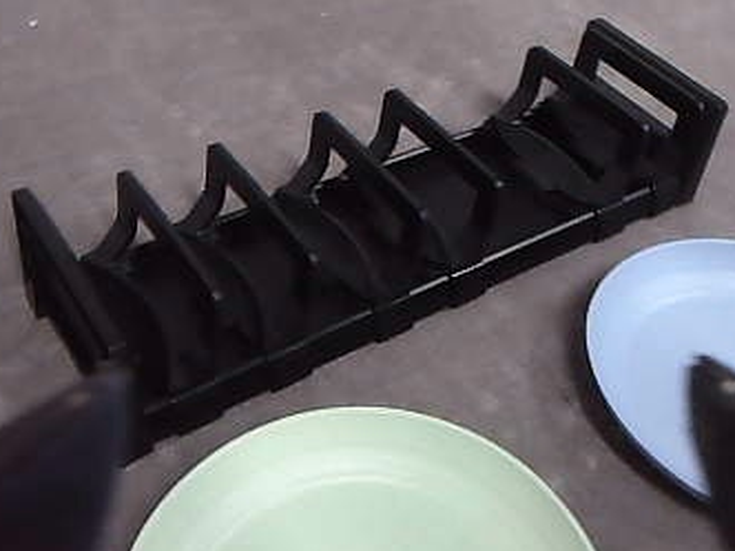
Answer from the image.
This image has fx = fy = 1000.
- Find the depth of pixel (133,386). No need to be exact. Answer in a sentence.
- Relative to the camera, pixel (133,386) sits at a depth of 47 centimetres.
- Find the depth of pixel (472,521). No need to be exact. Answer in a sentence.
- Relative to the camera, pixel (472,521) sits at a depth of 46 centimetres.
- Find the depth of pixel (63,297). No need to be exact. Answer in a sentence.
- Relative to the camera, pixel (63,297) sits at a depth of 46 centimetres.
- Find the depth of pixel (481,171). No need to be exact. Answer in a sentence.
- Relative to the camera, pixel (481,171) sits at a depth of 53 centimetres.
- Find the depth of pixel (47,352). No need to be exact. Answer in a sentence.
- Relative to the camera, pixel (47,352) sits at a depth of 51 centimetres.
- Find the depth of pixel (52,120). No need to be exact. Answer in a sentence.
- Relative to the camera, pixel (52,120) sits at a depth of 64 centimetres.
